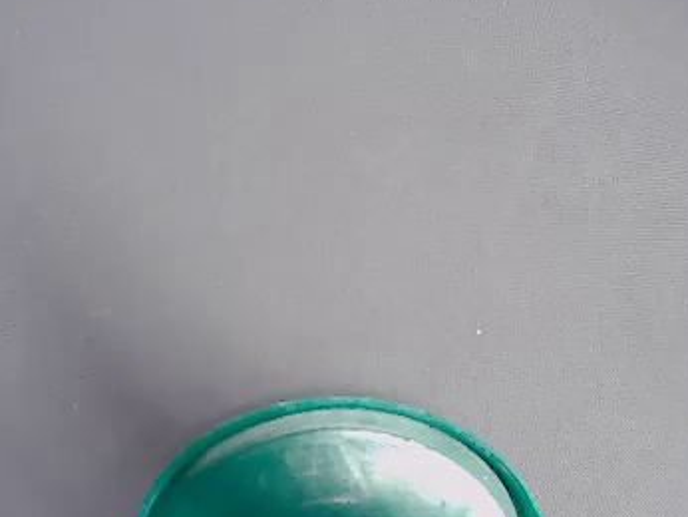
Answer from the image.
Distance of the point at 557,173 from the lens? Tell me briefly.
The depth at the point at 557,173 is 11.0 cm.
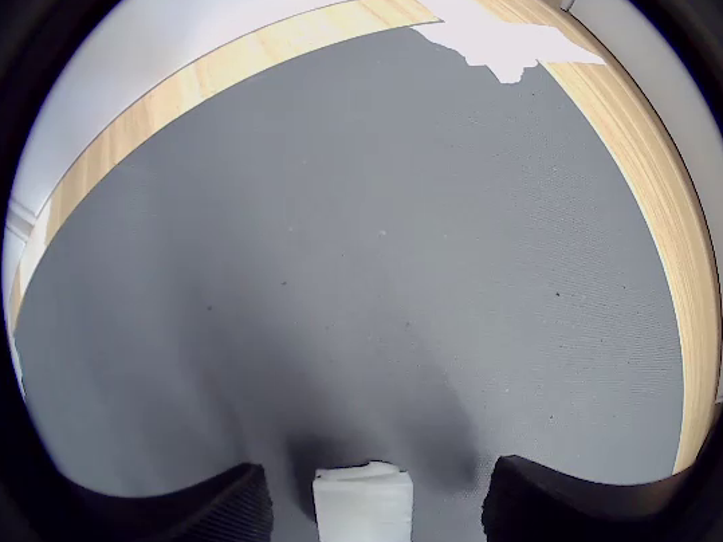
Distance of the point at 446,193 from the lens? Tell me briefly.
The depth at the point at 446,193 is 10.2 cm.
